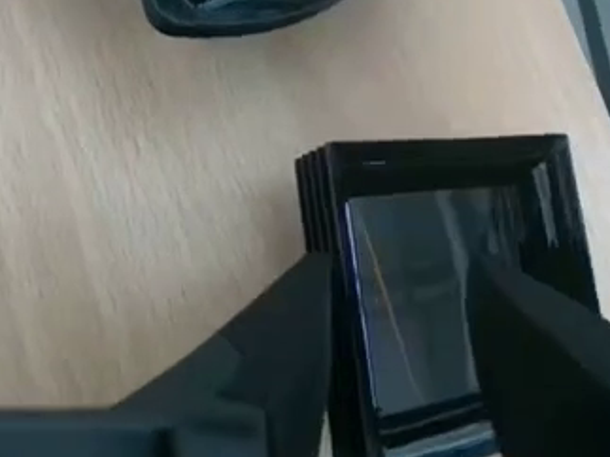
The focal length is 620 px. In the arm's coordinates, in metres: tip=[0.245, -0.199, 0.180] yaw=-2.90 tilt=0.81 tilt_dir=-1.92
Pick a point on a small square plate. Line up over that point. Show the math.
Small square plate: at (446, 289)
Going straight down, the gripper lands at: (375, 290)
Gap right in the image ≈ 0.017 m
Gap up in the image ≈ 0.001 m
Image right, in the arm's axes = (cos(yaw), sin(yaw)) = (cos(-2.90), sin(-2.90)) = (-0.971, -0.239)
Image up, in the arm's axes = (-sin(yaw), cos(yaw)) = (0.239, -0.971)
Move = gap right × image right + gap up × image up = 0.017 × (-0.971, -0.239) + 0.001 × (0.239, -0.971) = (-0.016, -0.005) m
Goal = tip + move = (0.245, -0.199) + (-0.016, -0.005) = (0.229, -0.204) m
Length of the move = √((-0.016)² + (-0.005)²) = 0.017 m
Already lined up (within 0.02 m)? 0.017 < 0.02, so yes
